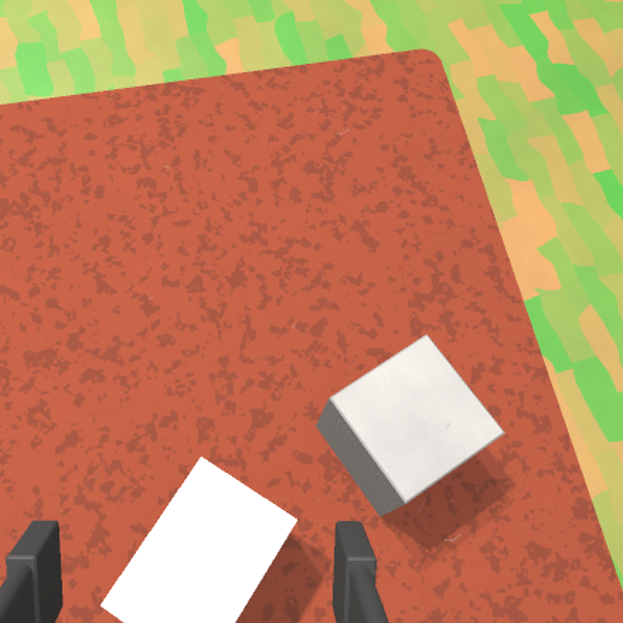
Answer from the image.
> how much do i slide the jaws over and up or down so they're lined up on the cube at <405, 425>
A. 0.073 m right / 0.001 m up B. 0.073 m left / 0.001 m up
A
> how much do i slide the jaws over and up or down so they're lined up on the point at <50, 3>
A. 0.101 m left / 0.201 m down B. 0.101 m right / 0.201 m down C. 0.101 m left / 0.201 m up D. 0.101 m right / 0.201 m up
C
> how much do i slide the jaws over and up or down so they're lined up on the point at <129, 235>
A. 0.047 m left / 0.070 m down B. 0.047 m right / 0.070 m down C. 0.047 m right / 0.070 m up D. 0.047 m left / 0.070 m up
D
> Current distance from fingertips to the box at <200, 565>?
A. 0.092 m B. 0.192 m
A
